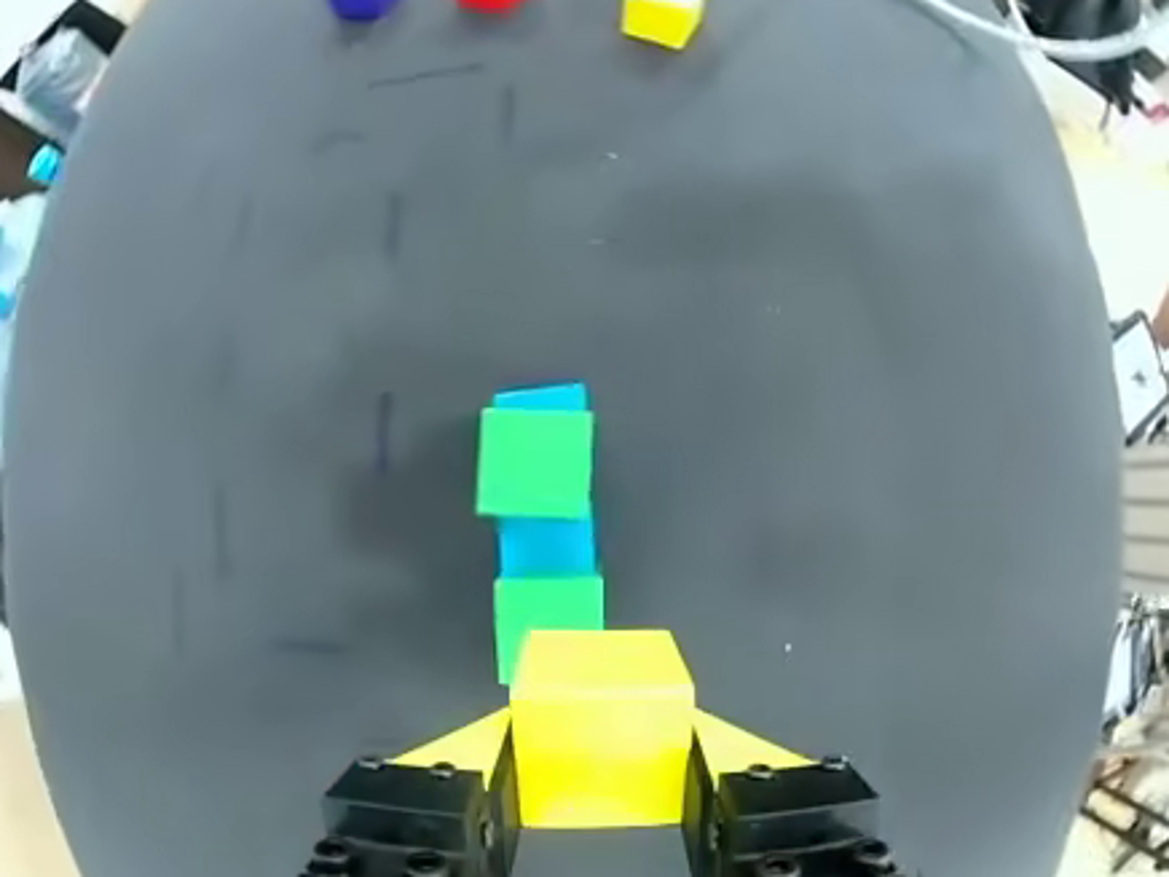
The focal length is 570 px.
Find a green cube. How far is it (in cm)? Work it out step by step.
Location: (534, 451)
Opposite edges: (478, 461), (591, 465)
Size in pixels = √((591 − 478)² + (465 − 461)²) = 113 px
Actual size ≈ 3.1 cm
Distance from the camera = focal length × actual size ÷ size in pixels = 570 × 3.1 ÷ 113 = 15.6 cm
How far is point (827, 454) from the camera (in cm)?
21.4
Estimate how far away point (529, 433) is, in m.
0.152
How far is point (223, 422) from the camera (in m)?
0.209
